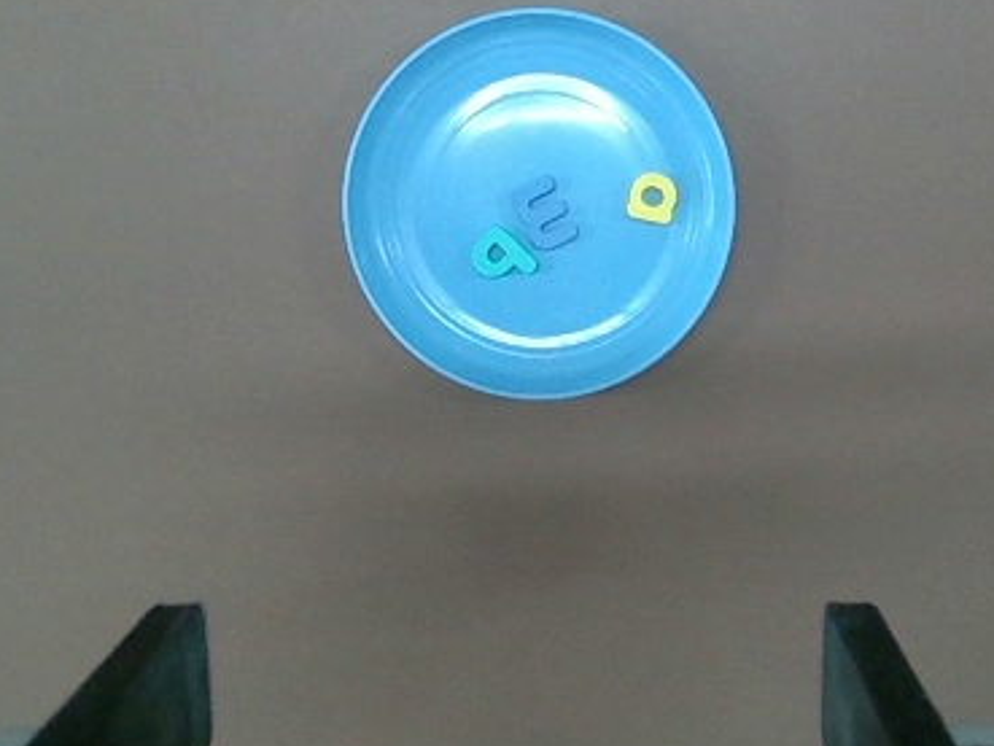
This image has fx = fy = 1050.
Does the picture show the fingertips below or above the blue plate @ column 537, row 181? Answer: below
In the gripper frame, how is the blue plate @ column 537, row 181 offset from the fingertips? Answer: 0.015 m left, 0.055 m up and 0.386 m forward
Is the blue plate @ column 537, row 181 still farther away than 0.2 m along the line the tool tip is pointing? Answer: yes
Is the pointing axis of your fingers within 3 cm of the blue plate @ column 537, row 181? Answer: no
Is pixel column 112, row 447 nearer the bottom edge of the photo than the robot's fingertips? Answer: no
